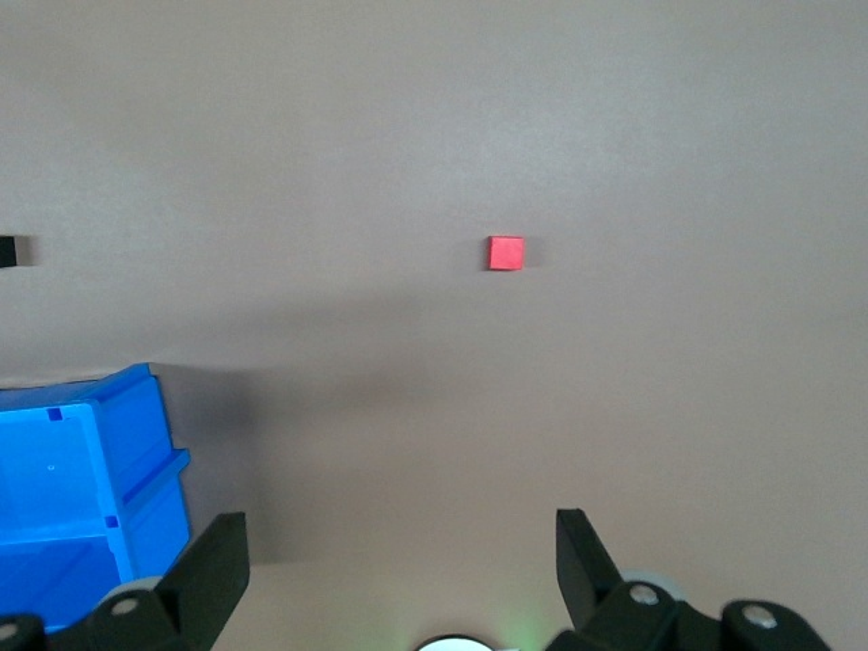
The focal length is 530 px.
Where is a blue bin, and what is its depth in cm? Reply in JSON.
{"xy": [86, 535], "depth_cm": 66.6}
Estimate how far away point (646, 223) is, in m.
0.597
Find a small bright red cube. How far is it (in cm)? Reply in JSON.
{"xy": [507, 247], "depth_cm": 57.2}
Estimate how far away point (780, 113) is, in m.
0.571
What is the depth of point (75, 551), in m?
0.653
